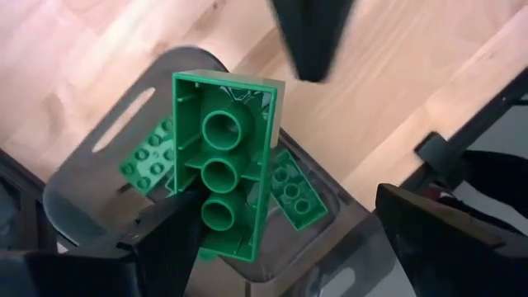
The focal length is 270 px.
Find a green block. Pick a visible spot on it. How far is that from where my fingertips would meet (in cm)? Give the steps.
Where the fingertips would meet: pixel (290, 197), depth ≈ 11.0 cm
Green block: pixel (295, 196), depth ≈ 22.3 cm
Forward = object depth - fingertip depth = 22.3 - 11.0 = 11.3 cm
Right of the fingertips ≈ 1.5 cm
Down from the fingertips ≈ 1.9 cm
Total distance = √(forward² + right² + down²) = √(11.3² + 1.5² + 1.9²) = 11.6 cm
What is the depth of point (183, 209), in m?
0.084
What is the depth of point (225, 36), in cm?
22.1
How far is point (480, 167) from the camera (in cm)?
25.1
